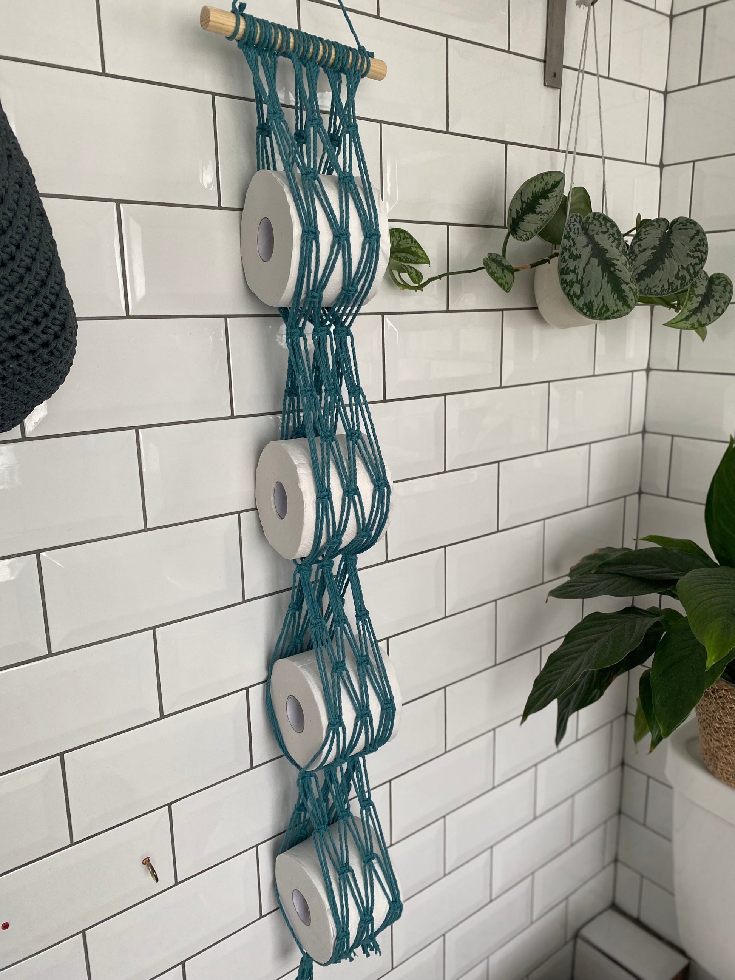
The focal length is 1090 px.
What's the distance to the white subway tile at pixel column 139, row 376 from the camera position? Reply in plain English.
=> Along the camera's viewing axis, the white subway tile at pixel column 139, row 376 is 87 cm out.
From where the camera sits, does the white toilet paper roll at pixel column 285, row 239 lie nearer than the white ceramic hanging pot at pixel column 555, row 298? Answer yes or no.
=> Yes.
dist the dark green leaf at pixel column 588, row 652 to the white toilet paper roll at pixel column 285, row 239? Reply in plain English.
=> Measured point to point, the dark green leaf at pixel column 588, row 652 and the white toilet paper roll at pixel column 285, row 239 are 49 cm apart.
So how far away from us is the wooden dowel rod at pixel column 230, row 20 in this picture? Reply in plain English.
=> The camera is separated from the wooden dowel rod at pixel column 230, row 20 by 82 cm.
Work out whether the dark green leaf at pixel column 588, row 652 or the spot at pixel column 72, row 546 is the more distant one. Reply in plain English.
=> From the camera's viewpoint, the farther of the dark green leaf at pixel column 588, row 652 and the spot at pixel column 72, row 546 is the dark green leaf at pixel column 588, row 652.
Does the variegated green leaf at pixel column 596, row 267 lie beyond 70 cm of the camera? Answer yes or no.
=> Yes.
